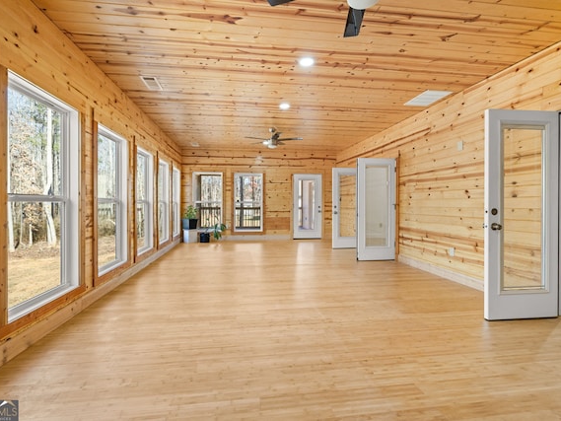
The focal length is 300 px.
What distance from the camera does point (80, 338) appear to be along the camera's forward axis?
91.5 inches

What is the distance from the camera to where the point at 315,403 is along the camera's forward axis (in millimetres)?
1603

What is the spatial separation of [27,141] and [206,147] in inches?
238

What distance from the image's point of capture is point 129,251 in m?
4.30

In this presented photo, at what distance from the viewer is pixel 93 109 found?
3.16 meters

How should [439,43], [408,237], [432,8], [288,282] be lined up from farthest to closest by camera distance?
[408,237] > [288,282] > [439,43] > [432,8]

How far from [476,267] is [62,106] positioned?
4975 mm

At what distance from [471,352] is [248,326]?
1.71 m

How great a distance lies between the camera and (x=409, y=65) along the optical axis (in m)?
3.35

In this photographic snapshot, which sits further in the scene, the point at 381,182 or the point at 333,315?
the point at 381,182

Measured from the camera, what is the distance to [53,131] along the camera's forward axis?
2745mm

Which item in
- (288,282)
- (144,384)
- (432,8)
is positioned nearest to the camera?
(144,384)

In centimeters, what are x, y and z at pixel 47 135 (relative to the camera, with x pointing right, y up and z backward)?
(-214, 69, -267)

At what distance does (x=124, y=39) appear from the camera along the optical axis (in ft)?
8.95

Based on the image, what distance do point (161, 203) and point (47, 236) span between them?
407cm

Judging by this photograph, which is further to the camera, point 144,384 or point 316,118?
point 316,118

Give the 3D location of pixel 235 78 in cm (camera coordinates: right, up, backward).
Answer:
(-56, 162, -364)

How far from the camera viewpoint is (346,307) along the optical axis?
312cm

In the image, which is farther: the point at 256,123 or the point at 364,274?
the point at 256,123

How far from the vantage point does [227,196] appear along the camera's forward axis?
8.65 meters

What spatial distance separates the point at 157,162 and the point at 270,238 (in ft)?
13.8

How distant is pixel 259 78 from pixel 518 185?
3.10 m

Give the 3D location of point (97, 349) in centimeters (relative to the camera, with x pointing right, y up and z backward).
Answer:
(-135, -102, -215)
